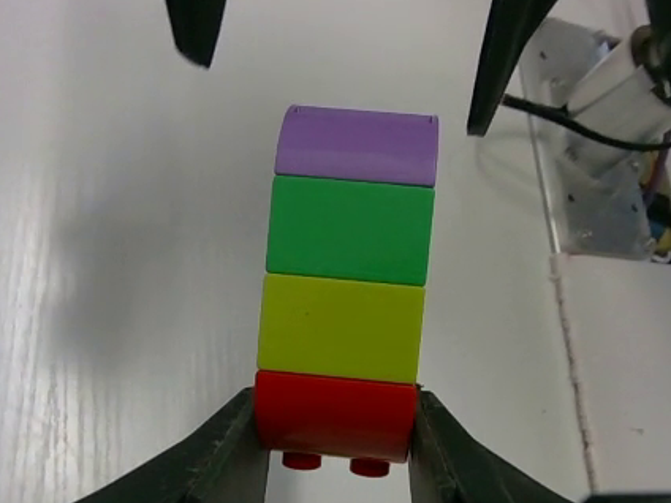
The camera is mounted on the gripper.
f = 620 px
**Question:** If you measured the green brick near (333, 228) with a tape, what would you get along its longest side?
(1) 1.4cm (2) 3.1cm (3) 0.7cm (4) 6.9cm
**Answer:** 2

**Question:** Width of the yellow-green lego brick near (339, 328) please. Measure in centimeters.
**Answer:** 1.8cm.

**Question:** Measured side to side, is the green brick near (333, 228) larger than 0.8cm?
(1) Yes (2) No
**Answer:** 1

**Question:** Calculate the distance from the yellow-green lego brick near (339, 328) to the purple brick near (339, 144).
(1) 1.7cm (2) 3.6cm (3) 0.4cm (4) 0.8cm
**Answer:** 2

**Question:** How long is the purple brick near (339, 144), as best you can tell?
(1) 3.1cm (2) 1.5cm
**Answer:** 1

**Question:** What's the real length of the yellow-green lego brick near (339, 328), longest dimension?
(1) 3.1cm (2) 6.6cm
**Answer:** 1

